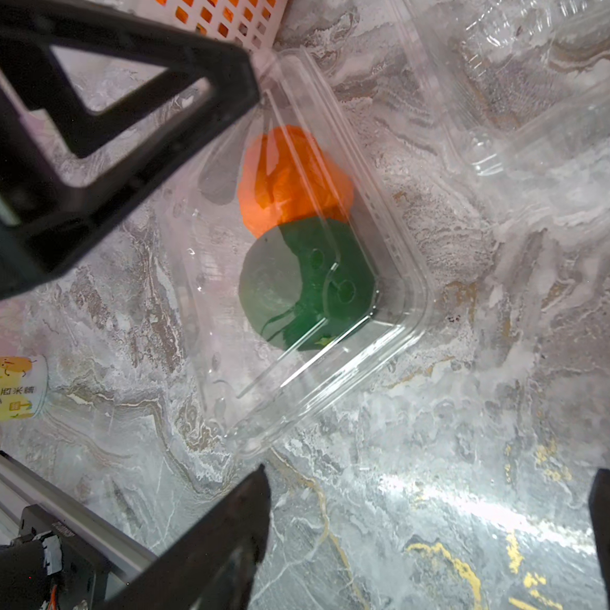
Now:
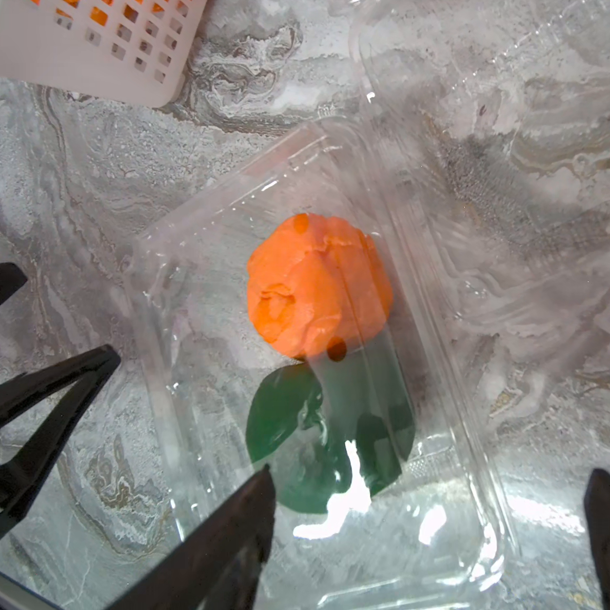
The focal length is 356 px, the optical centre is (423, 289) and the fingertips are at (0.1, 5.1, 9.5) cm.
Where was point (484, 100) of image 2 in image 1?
[520, 22]
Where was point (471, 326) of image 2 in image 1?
[517, 224]
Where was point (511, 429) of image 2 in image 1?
[565, 320]
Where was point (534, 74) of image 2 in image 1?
out of view
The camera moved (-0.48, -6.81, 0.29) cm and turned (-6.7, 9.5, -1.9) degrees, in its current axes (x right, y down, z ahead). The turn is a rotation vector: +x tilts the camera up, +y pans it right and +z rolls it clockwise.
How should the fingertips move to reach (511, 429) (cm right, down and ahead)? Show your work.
Same point in image 1: (565, 320)
Lens distortion: small
Without the rotation = (565, 320) rotated by (6.7, -9.5, 1.9) degrees = (499, 281)
Disparity in y = 281 − 429 = -148 px
Pixels from centre = 281 − 289 = -8 px
Depth = (focal length × move down − pixels from centre × move ahead) ÷ disparity = (356 × (-6.81) − (-8) × 0.29) ÷ (-148) = (-2424.36 − (-2.32)) ÷ (-148) = -2422.04 ÷ (-148) = 16.4 cm
Right of the camera ≈ 4.1 cm
Down from the camera ≈ 6.0 cm
Offset = (right, down, depth) − fingertips = (4.1, 6.0, 16.4) − (0.1, 5.1, 9.5) = (4.0, 0.9, 6.9) cm
Between the fingers? no
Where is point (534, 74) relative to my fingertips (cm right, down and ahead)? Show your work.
Same point in image 1: out of view, so can't triangulate
Depth ≈ 17.5 cm
Right of the camera ≈ 5.5 cm
Down from the camera ≈ -9.8 cm
Offset = (right, down, depth) − fingertips = (5.5, -9.8, 17.5) − (0.1, 5.1, 9.5) = (5.4, -14.9, 8.0) cm
Between the fingers? no
